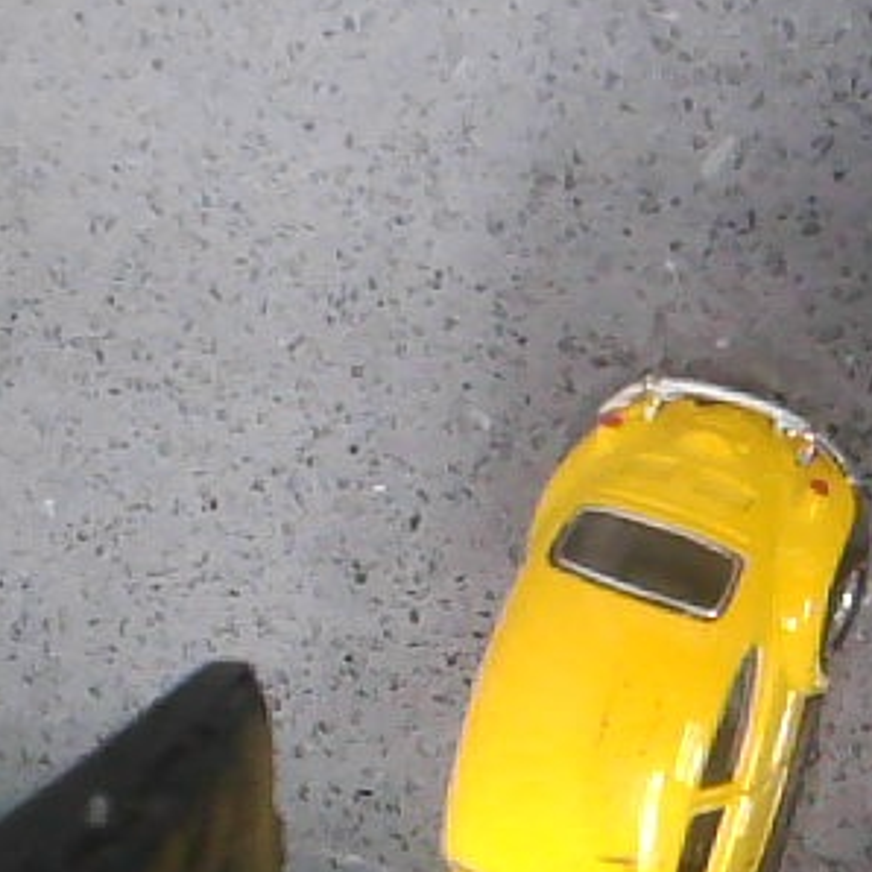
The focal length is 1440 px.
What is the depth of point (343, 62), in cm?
24.7
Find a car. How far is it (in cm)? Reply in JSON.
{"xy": [689, 586], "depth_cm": 18.8}
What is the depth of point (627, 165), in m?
0.23
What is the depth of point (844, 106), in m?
0.21
